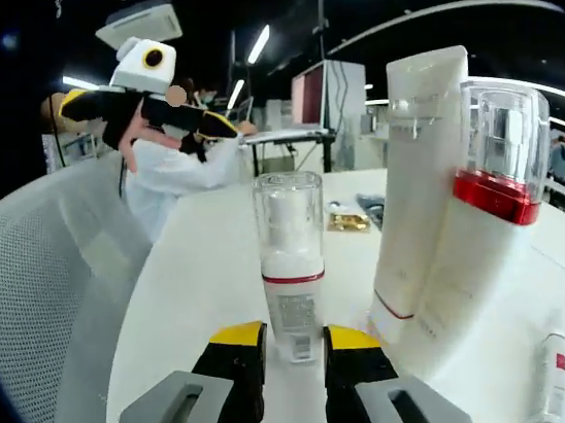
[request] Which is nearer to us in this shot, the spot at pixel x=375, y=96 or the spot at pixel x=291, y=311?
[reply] the spot at pixel x=291, y=311
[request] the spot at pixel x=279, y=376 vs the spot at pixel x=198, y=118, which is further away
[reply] The spot at pixel x=198, y=118.
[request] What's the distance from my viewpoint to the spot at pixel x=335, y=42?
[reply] Close to 326.9 cm.
